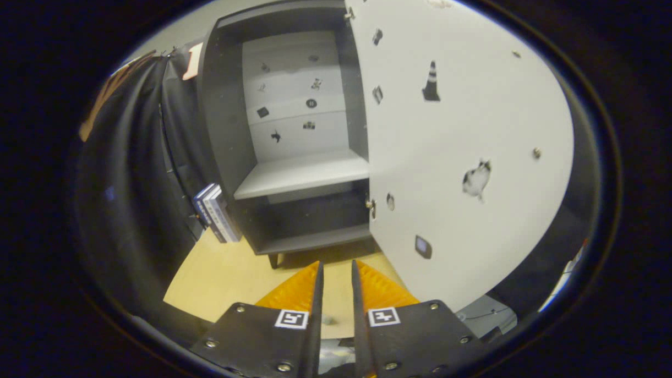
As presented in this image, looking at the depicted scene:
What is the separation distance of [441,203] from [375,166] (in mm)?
210

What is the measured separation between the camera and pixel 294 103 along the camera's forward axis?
0.575 meters

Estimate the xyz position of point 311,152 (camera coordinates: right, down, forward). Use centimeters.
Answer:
(-9.3, -16.0, 67.4)

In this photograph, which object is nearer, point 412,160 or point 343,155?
point 412,160

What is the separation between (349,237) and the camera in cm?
48.3

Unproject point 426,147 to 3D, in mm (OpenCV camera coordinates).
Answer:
(121, -64, 215)

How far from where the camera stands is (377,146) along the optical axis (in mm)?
359

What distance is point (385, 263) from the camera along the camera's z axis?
51.4 cm

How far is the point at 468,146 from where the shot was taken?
14.6cm

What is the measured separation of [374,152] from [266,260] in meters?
0.527

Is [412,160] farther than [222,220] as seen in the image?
No

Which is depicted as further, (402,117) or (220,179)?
(220,179)

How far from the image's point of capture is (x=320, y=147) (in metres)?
0.668

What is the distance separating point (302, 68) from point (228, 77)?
0.282 m

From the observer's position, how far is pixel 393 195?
33.5cm

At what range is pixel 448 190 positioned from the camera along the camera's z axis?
19.1 cm

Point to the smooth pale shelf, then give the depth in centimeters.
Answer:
(303, 175), 45.9 centimeters

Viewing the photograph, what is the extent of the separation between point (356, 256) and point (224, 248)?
0.531 metres
